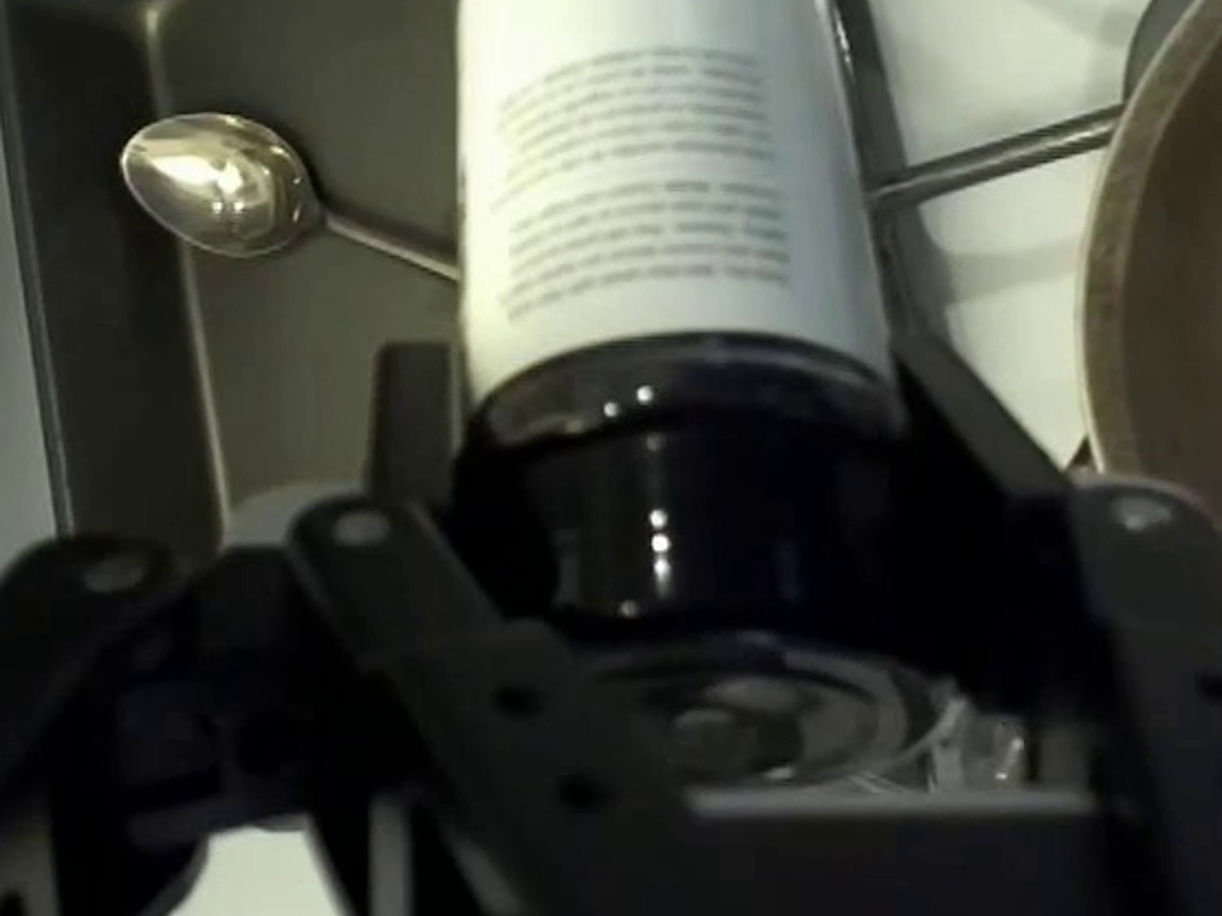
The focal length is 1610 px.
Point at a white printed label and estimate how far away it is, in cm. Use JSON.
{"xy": [657, 144], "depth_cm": 15.3}
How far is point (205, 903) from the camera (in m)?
0.51
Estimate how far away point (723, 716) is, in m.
0.14
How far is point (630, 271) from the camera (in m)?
0.14
